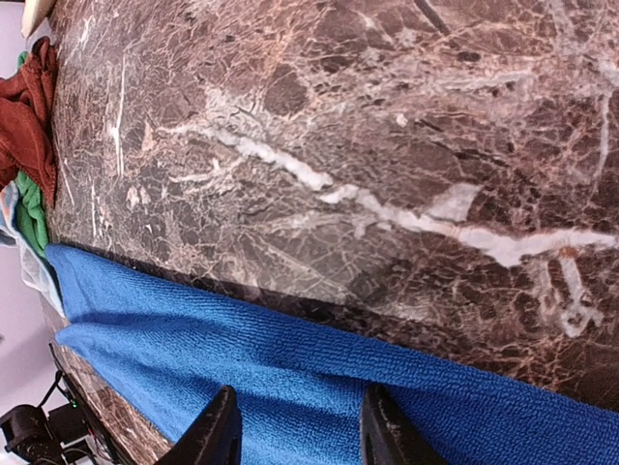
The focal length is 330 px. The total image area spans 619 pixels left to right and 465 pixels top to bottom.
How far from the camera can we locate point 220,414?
75 mm

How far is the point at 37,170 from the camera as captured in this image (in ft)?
0.90

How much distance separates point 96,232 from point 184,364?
125 millimetres

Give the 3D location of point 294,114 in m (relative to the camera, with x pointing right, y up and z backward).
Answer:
(-0.002, 0.035, -0.095)

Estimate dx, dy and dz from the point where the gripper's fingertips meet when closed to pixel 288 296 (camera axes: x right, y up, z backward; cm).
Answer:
(-0.4, 3.1, -1.5)

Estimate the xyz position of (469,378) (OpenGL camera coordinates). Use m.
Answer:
(0.044, -0.038, -0.073)

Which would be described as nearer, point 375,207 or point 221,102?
point 375,207

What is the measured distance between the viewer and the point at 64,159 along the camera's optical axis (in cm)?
24.0

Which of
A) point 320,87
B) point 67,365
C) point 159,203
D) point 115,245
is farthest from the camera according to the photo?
point 67,365

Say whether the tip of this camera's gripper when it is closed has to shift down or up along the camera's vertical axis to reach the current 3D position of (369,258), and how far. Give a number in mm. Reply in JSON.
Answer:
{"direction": "up", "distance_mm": 45}

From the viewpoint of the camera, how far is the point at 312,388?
104 millimetres

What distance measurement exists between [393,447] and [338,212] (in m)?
0.06

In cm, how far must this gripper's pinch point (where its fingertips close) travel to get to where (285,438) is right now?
3.0

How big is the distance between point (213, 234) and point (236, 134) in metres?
0.04

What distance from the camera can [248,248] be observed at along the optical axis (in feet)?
0.38

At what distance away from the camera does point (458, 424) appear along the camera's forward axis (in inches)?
2.95

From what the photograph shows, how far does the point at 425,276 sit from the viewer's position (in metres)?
0.08

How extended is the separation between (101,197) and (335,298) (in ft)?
0.57

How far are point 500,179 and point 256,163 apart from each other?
0.241ft

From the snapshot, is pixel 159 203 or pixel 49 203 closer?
pixel 159 203

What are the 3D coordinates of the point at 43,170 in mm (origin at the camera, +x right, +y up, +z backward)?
(-253, 61, -254)

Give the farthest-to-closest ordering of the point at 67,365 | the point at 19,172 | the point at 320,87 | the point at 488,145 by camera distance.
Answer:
the point at 67,365
the point at 19,172
the point at 320,87
the point at 488,145

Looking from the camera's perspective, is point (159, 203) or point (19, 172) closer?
point (159, 203)

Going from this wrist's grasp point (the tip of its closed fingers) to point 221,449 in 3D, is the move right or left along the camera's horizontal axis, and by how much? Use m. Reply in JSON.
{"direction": "left", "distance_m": 0.021}

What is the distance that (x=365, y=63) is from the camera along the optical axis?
79 mm

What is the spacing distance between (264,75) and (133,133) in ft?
0.30

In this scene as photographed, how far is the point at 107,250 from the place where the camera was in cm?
19.7
